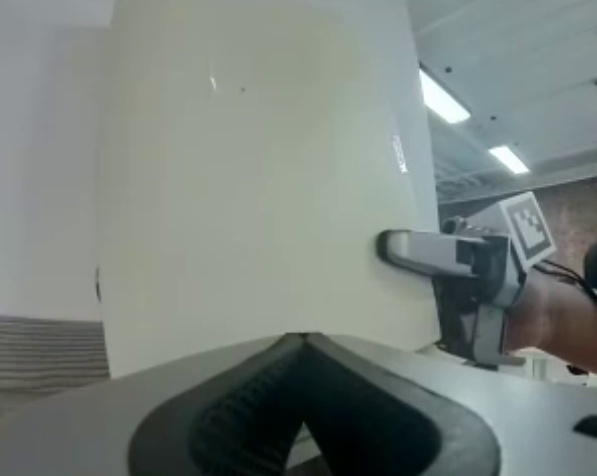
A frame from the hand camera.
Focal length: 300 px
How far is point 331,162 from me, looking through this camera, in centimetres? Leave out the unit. 22.1
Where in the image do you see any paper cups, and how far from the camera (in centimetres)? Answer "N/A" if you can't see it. N/A
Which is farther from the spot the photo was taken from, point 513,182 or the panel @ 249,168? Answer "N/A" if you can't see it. point 513,182
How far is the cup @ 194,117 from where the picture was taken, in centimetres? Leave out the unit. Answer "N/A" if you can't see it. N/A
